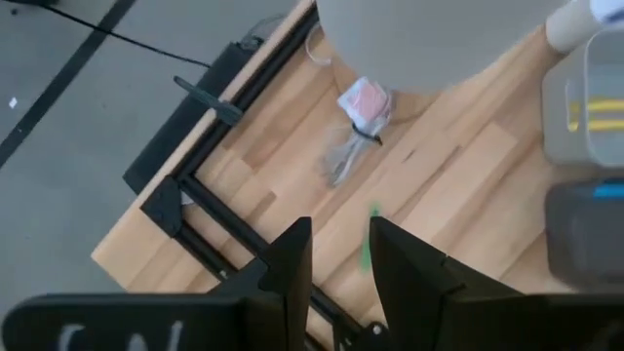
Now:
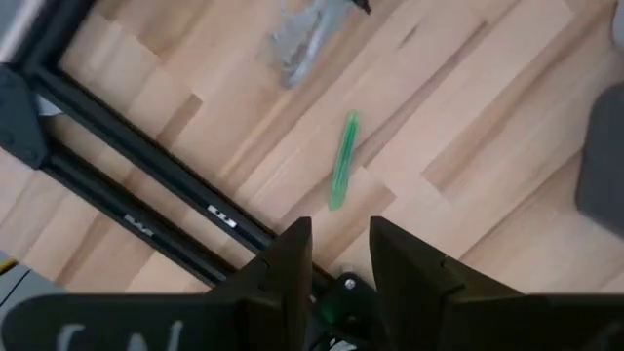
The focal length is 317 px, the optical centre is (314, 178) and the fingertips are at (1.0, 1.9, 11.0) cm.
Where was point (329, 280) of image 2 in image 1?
[361, 328]
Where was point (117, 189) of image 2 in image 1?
[215, 253]
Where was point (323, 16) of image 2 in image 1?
[354, 147]
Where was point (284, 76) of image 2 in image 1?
[330, 181]
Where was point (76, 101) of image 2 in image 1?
[201, 195]
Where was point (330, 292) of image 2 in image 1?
[361, 337]
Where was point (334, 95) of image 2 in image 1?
[362, 192]
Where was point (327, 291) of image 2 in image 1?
[359, 335]
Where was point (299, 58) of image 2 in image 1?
[341, 169]
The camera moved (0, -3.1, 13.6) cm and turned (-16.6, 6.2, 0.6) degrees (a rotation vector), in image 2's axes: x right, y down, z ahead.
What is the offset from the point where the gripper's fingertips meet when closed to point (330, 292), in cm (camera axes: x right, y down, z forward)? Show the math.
Match in image 1: (361, 337)
Lens distortion: small
Without the rotation = (361, 337) rotated by (16.6, -6.2, -0.6) degrees = (324, 233)
Parallax in y = 233 - 292 = -59 px
Pixels from centre = 233 - 178 = 55 px
Depth = (focal length * move down - pixels from centre * move ahead) / parallax = (317 * (-3.1) - 55 * 13.6) / (-59) = (-982.7 - 748) / (-59) = -1730.7 / (-59) = 29.3 cm
Right of the camera = (x - centre x) * depth / focal length = (330 - 314) * 29.3 / 317 = 1.5 cm
Down from the camera = (y - centre y) * depth / focal length = (292 - 178) * 29.3 / 317 = 10.5 cm
From the fingertips = (right, down, depth) - fingertips = (1.5, 10.5, 29.3) - (1.0, 1.9, 11.0) = (0.5, 8.6, 18.3) cm
Is that point where the fingertips would close? no
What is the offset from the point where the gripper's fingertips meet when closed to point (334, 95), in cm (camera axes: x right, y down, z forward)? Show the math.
Match in image 1: (362, 192)
Lens distortion: small
Without the rotation = (362, 192) rotated by (16.6, -6.2, -0.6) degrees = (328, 98)
Parallax in x = 328 - 334 = -6 px, too small to triangulate
Estimated depth ~ 27.0 cm
Right of the camera = (x - centre x) * depth / focal length = (334 - 314) * 27.0 / 317 = 1.7 cm
Down from the camera = (y - centre y) * depth / focal length = (95 - 178) * 27.0 / 317 = -7.1 cm
From the fingertips = (right, down, depth) - fingertips = (1.7, -7.1, 27.0) - (1.0, 1.9, 11.0) = (0.7, -9.0, 16.0) cm
Is that point where the fingertips would close? no
